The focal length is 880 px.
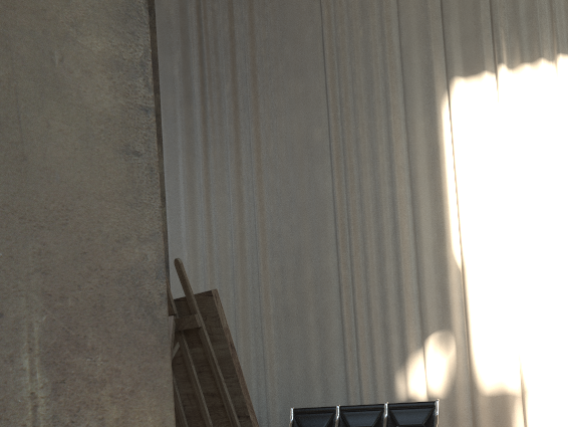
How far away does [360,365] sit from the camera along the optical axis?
10367 mm

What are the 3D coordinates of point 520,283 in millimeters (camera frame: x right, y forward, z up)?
(2583, 9493, -757)

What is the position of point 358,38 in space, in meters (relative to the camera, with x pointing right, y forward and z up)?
(0.91, 11.00, 2.08)

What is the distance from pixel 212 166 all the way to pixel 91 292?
30.4ft

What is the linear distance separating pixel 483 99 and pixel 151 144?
7.63 m

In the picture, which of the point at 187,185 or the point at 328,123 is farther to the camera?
the point at 187,185

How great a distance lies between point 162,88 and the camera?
40.9ft

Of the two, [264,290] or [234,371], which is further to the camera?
[264,290]

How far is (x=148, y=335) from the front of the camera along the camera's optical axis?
281cm

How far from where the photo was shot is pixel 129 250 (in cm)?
280

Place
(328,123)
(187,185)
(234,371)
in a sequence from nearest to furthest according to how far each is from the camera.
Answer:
(234,371)
(328,123)
(187,185)

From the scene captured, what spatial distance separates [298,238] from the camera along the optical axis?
1106 centimetres

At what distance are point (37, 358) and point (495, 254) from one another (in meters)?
7.93

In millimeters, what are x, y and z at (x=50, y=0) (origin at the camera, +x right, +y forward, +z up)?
(-665, 2699, 600)

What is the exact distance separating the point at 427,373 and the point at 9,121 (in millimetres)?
8094

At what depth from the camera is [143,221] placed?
9.46ft

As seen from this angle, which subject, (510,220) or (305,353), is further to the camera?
(305,353)

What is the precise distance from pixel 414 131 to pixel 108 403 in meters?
8.21

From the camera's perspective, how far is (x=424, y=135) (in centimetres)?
1039

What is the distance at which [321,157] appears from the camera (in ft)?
36.2

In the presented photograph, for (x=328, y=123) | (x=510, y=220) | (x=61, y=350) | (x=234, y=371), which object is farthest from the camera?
(x=328, y=123)

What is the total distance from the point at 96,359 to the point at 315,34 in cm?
914

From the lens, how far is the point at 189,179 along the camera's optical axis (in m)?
12.1
